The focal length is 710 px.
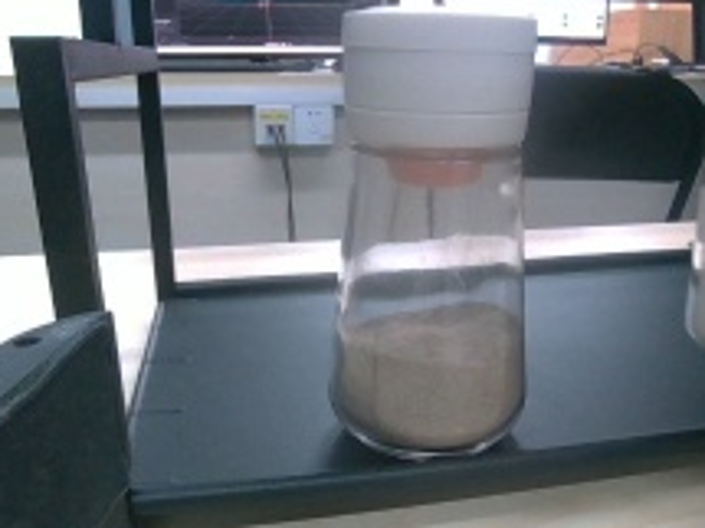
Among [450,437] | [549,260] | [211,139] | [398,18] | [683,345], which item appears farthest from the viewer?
[211,139]

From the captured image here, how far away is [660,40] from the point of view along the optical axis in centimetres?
212.5

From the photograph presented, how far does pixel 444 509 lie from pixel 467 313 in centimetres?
7.2

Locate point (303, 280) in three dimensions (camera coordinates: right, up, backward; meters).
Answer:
(-0.030, -0.011, -0.447)

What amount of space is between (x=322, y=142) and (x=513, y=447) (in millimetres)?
1465

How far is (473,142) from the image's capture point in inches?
8.44

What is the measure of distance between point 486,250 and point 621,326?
6.98 inches

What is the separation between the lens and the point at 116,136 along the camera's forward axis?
1.58 meters

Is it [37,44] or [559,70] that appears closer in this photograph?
[37,44]

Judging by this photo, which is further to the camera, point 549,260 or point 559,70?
point 559,70

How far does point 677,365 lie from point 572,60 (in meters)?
1.93

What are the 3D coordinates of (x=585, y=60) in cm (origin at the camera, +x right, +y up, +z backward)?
(69.3, 60.1, -209.0)

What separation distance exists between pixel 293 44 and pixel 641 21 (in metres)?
1.06

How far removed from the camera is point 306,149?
1669 millimetres

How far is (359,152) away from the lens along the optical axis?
9.03 inches

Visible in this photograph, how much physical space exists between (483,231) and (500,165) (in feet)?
0.07

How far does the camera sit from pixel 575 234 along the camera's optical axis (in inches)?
24.29

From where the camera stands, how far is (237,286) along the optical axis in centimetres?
44.4

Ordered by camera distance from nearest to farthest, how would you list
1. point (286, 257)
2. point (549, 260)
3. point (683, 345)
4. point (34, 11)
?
1. point (683, 345)
2. point (549, 260)
3. point (286, 257)
4. point (34, 11)

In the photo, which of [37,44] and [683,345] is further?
[683,345]

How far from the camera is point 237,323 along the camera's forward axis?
395 mm

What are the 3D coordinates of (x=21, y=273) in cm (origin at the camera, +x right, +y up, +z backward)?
(-24.2, -0.8, -53.6)

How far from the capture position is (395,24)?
20.0 cm
